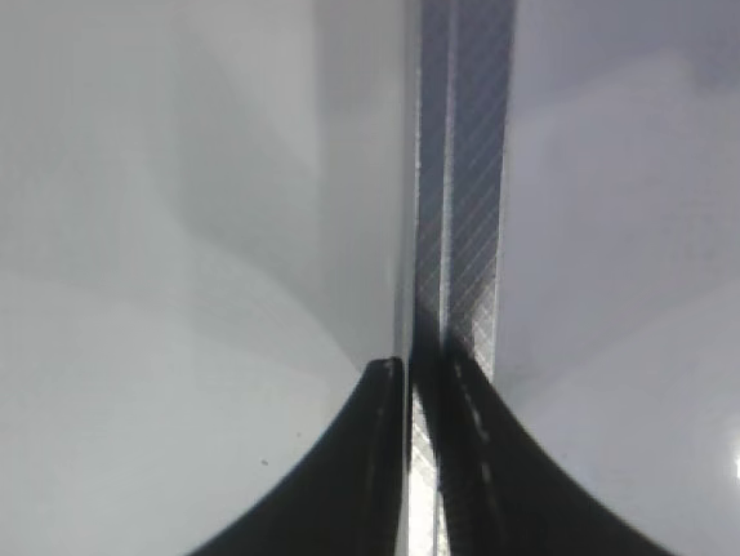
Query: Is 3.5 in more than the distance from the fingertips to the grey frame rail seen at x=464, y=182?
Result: yes
